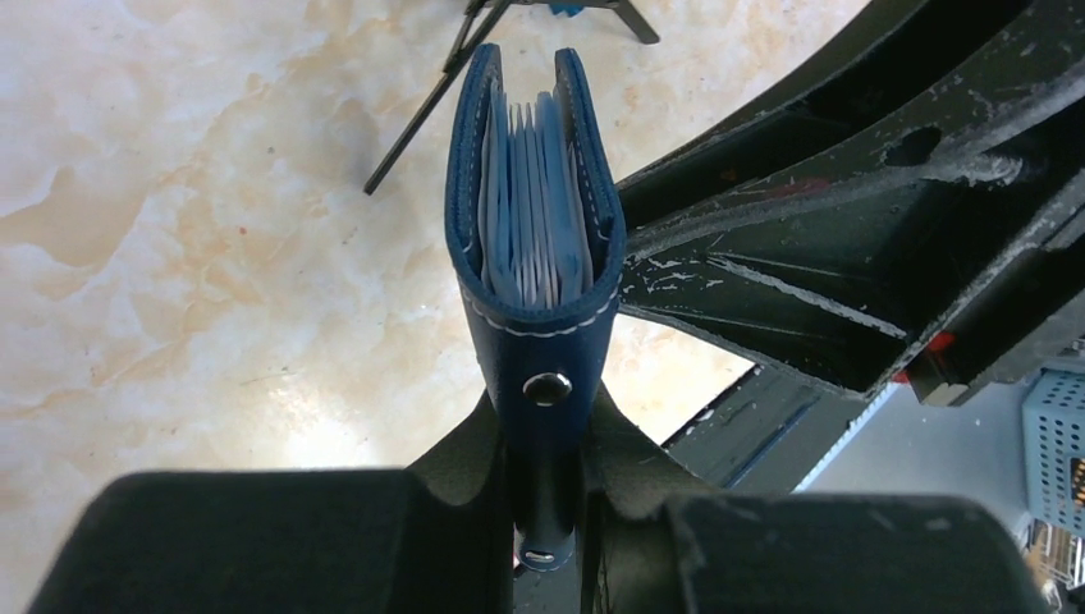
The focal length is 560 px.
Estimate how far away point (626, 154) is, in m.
0.32
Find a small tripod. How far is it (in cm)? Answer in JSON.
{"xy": [649, 39], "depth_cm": 31.0}
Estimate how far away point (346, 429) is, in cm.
24.8
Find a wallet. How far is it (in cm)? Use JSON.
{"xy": [532, 207], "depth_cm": 8.5}
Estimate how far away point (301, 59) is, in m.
0.22
